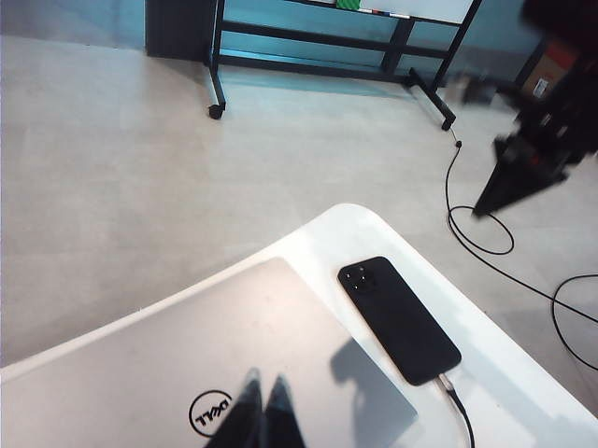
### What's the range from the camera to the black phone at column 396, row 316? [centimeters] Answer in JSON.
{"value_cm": 49.4}

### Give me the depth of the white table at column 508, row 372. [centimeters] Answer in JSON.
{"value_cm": 49.8}

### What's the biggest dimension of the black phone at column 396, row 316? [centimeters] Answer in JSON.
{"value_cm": 16.3}

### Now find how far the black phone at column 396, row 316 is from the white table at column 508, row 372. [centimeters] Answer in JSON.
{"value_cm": 14.7}

